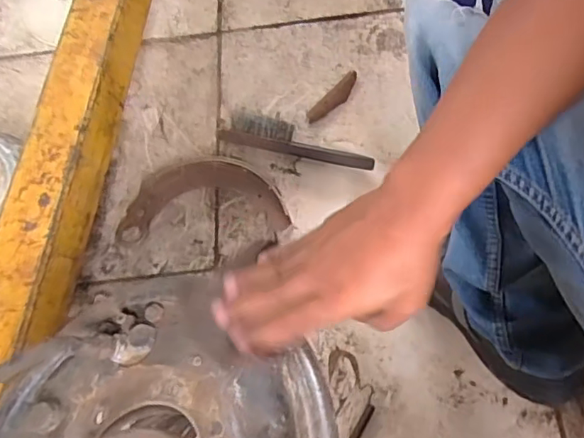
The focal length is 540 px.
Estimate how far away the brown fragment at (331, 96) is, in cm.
84.1
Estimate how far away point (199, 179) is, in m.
0.740
